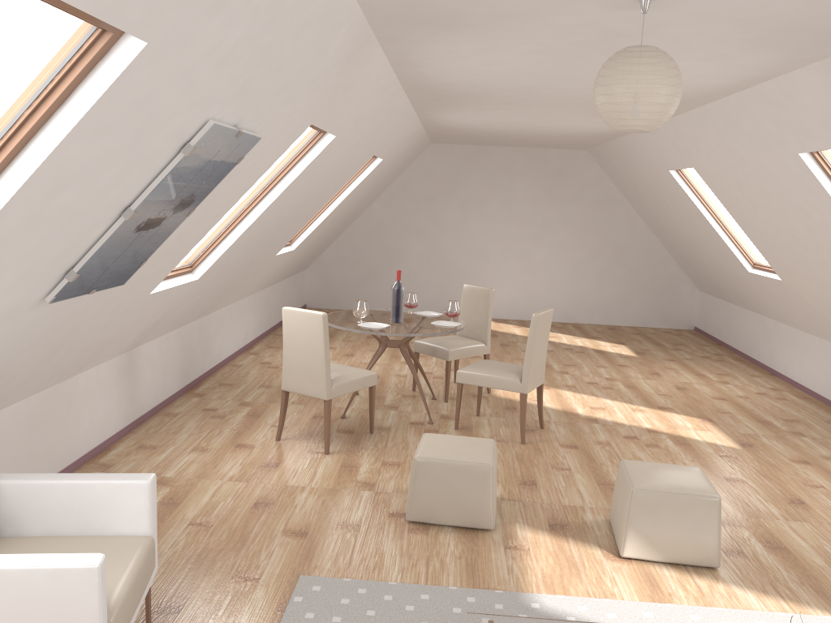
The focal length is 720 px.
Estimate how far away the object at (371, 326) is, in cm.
566.2
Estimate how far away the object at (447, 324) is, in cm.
589.4
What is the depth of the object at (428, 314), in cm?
635.2
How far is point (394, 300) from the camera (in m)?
5.997
